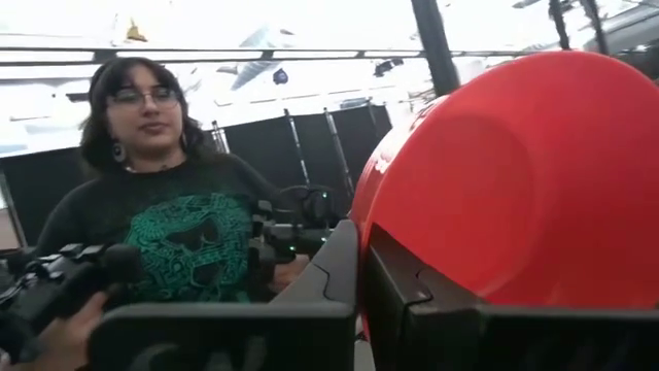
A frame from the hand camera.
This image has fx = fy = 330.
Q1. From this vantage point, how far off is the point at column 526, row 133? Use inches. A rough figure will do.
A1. 5 in

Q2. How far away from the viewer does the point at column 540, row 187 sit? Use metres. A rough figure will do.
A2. 0.15 m

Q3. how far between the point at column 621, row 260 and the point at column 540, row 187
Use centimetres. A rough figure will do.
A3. 4 cm

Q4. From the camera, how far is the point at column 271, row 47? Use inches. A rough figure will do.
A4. 134 in

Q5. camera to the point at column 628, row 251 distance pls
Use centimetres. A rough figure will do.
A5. 13 cm

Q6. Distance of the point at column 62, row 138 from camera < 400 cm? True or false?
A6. true

